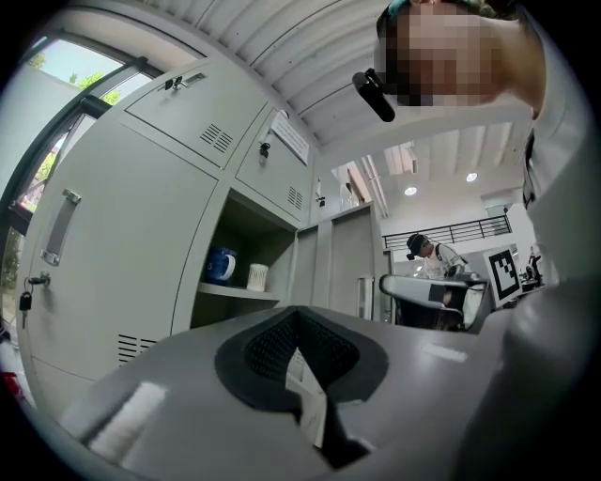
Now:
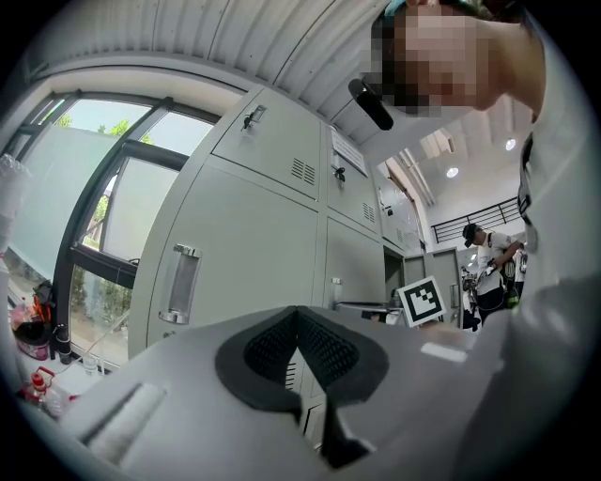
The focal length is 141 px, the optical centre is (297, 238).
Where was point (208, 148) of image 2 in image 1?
[125, 105]
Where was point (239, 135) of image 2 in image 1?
[162, 97]
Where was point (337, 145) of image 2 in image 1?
[279, 126]
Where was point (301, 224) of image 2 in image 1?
[191, 189]
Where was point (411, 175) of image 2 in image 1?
[371, 187]
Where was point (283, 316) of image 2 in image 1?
on the gripper
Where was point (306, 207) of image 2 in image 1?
[204, 172]
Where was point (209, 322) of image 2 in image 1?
[77, 270]
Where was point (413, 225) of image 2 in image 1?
hidden
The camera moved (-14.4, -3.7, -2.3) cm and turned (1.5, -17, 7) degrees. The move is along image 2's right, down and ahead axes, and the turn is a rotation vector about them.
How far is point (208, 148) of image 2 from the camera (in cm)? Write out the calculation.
Same point in image 1: (125, 105)
Lens distortion: too large to triangulate
Depth ~ 22.3 cm
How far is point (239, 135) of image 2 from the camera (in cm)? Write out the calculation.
Same point in image 1: (162, 97)
Lens distortion: too large to triangulate
Depth ~ 26.8 cm
